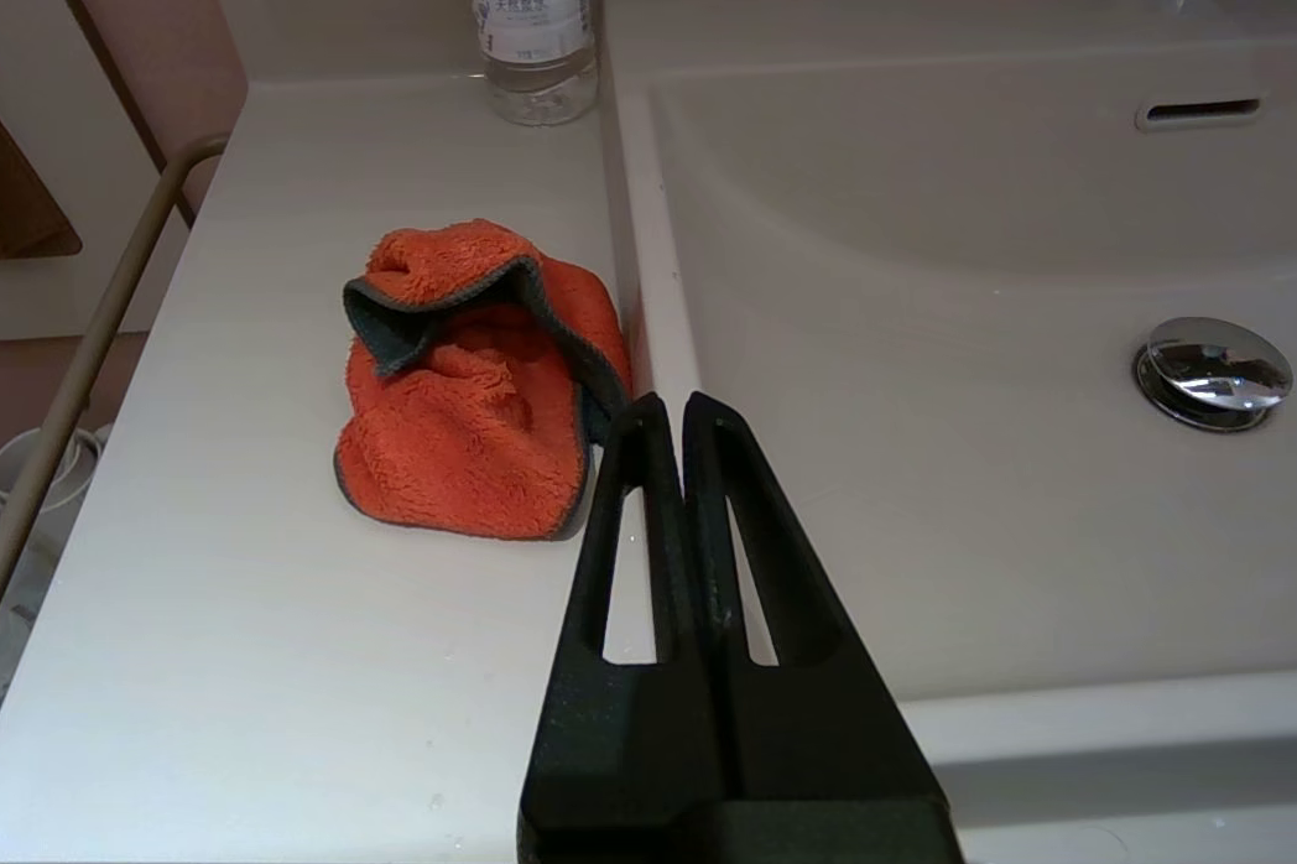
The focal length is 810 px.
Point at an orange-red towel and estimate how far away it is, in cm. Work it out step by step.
Pixel: (489, 367)
Opposite edges: (476, 534), (493, 223)
Apparent span = √((493 - 476)² + (534 - 223)²) = 311 px
Actual span ≈ 10.7 cm
Depth = focal length · actual span / apparent span = 810 · 10.7 / 311 = 27.9 cm
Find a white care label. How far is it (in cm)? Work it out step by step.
Pixel: (517, 41)
Opposite edges: (479, 32), (590, 32)
Apparent span = 590 - 479 = 111 px
Actual span ≈ 5.8 cm
Depth = focal length · actual span / apparent span = 810 · 5.8 / 111 = 42.3 cm
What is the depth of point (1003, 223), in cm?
42.6
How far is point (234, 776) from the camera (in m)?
0.237
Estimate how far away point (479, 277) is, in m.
0.270
